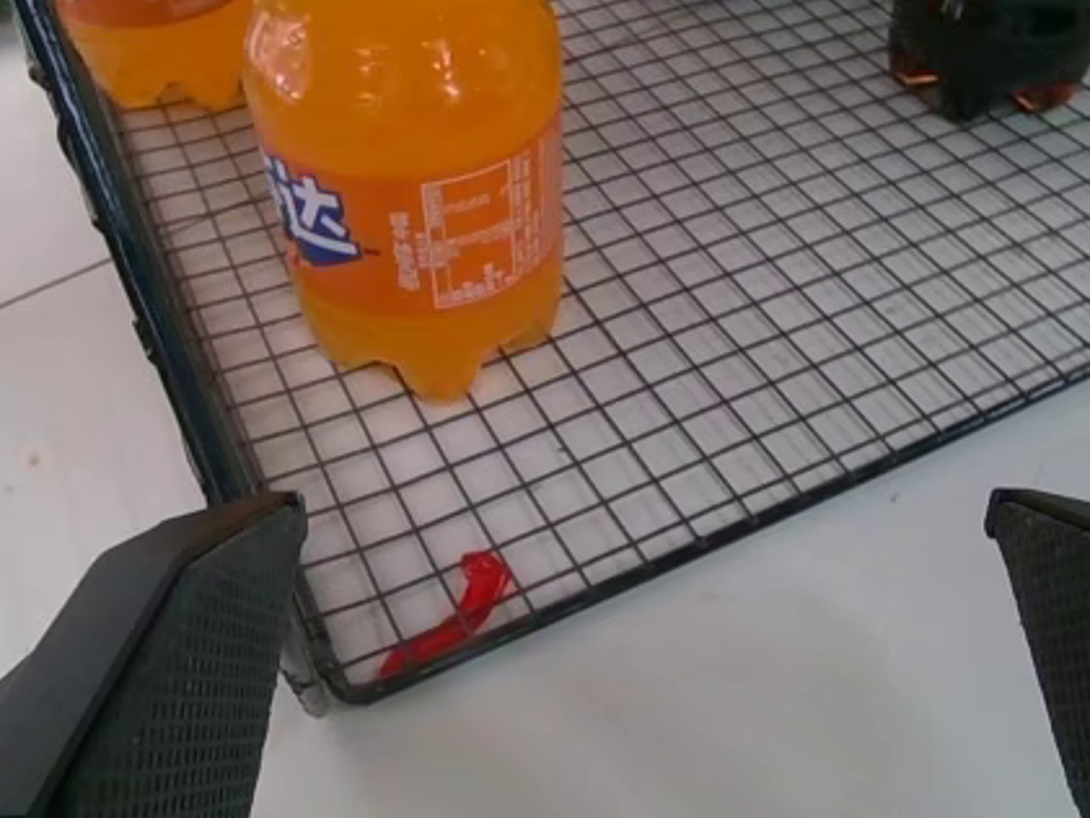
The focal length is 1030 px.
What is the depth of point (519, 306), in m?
0.224
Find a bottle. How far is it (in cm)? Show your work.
Location: (402, 66)
Edge pixels: (251, 104), (559, 90)
Apparent size = √((559 − 251)² + (104 − 90)²) = 308 px
Actual size ≈ 5.8 cm
Depth = focal length × actual size ÷ apparent size = 1030 × 5.8 ÷ 308 = 19.4 cm
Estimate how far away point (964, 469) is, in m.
0.219
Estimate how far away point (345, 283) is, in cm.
21.1
